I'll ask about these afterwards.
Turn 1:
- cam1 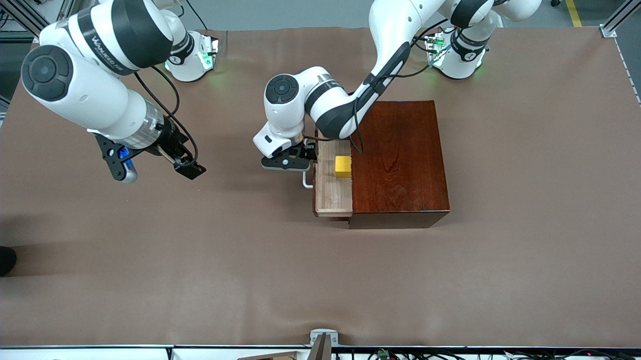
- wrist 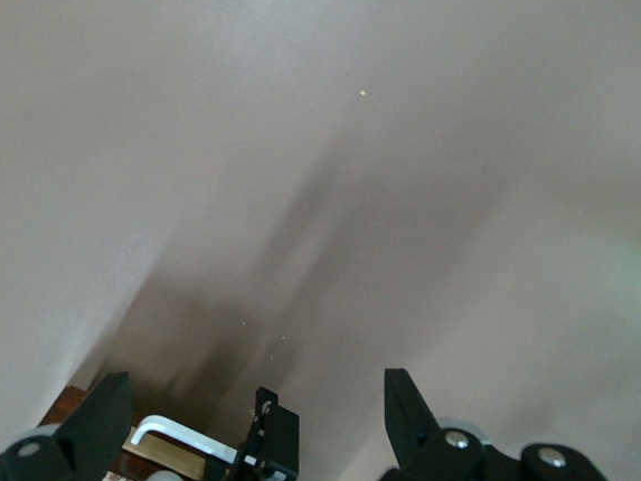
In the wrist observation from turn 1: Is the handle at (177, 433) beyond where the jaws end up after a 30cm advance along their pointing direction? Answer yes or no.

No

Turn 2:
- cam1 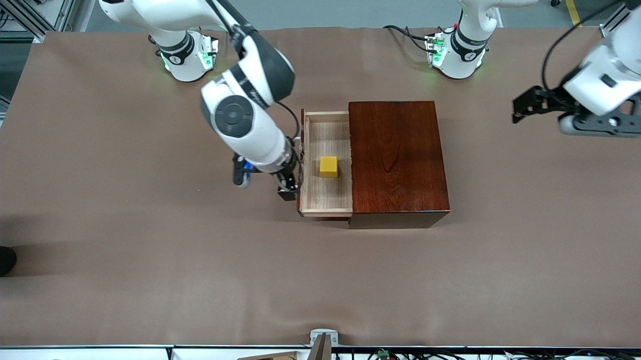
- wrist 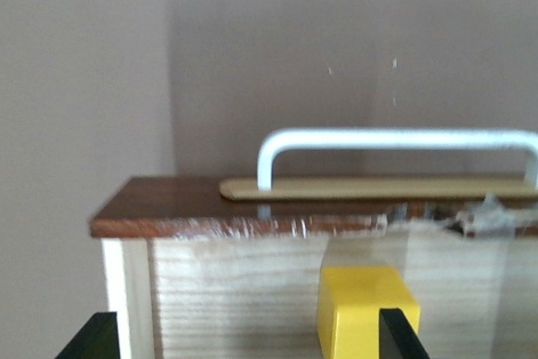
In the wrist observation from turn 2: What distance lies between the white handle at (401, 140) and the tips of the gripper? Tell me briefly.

Approximately 12.5cm.

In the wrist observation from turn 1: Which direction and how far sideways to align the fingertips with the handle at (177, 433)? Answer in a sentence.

I'd say 8.5cm left.

